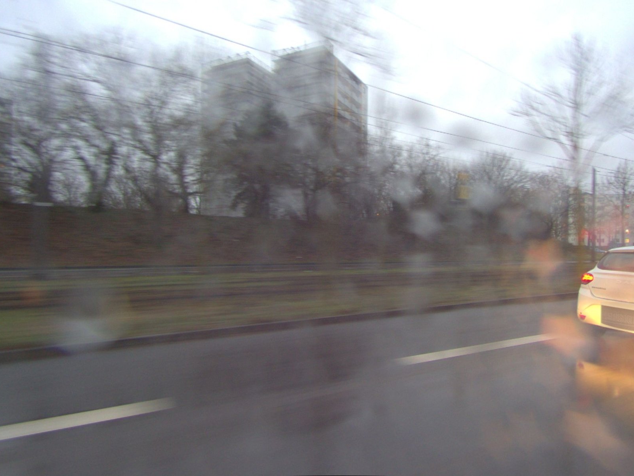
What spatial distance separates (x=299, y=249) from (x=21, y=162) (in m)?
19.5

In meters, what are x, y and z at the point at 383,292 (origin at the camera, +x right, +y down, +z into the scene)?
(1.61, 1.27, 9.29)

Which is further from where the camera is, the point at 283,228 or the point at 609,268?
the point at 283,228

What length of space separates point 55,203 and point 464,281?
96.7 feet

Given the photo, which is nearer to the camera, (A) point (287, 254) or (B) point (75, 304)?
(B) point (75, 304)

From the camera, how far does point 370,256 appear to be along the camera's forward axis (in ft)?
112

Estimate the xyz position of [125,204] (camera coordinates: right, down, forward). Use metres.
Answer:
(-15.70, -2.59, 33.12)

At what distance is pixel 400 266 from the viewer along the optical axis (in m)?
19.9

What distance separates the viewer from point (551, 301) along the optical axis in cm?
558

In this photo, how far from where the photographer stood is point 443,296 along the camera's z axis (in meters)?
8.75

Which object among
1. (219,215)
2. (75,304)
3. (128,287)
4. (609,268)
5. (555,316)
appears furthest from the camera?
(219,215)

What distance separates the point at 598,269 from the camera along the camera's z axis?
16.5 feet

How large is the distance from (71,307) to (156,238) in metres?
21.1

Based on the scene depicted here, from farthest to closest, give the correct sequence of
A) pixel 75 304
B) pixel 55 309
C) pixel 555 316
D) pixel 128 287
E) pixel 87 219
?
pixel 87 219, pixel 128 287, pixel 75 304, pixel 55 309, pixel 555 316

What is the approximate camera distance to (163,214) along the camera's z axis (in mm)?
31910

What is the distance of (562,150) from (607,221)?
9843 millimetres

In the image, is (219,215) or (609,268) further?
(219,215)

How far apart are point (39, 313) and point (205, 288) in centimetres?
362

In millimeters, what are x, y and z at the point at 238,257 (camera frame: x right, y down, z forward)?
(-5572, 1342, 28387)

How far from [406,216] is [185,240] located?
89.5 feet

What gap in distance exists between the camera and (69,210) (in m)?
29.0

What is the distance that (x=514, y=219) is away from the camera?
2384 inches

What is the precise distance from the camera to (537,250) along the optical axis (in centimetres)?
4978
